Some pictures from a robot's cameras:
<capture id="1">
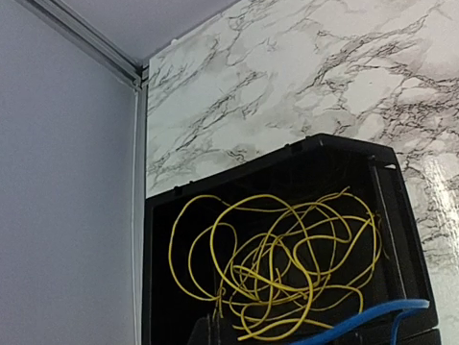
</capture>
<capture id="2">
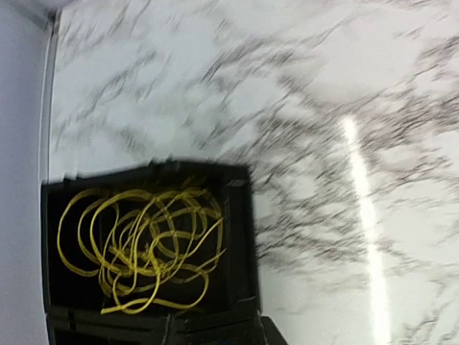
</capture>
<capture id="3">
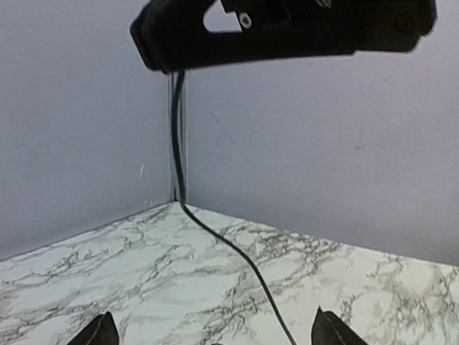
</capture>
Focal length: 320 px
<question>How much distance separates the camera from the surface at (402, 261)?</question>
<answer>48.7 centimeters</answer>
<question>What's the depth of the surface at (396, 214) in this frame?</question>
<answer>55.5 centimeters</answer>
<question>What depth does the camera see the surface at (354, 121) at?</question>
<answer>57.1 centimeters</answer>
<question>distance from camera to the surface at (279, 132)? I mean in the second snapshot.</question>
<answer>29.0 centimeters</answer>
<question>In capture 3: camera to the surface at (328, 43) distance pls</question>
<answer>10.2 centimeters</answer>
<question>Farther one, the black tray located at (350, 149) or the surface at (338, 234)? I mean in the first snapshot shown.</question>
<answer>The surface at (338, 234)</answer>
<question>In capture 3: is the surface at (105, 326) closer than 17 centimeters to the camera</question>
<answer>Yes</answer>
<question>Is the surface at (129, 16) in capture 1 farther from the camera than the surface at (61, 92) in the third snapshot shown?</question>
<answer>No</answer>
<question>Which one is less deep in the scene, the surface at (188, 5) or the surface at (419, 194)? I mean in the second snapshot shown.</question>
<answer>The surface at (419, 194)</answer>
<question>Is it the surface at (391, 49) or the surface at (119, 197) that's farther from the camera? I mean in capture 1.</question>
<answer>The surface at (119, 197)</answer>
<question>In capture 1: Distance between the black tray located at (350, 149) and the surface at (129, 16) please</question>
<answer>42.1 centimeters</answer>
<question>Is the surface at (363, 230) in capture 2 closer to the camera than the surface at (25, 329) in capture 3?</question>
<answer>Yes</answer>
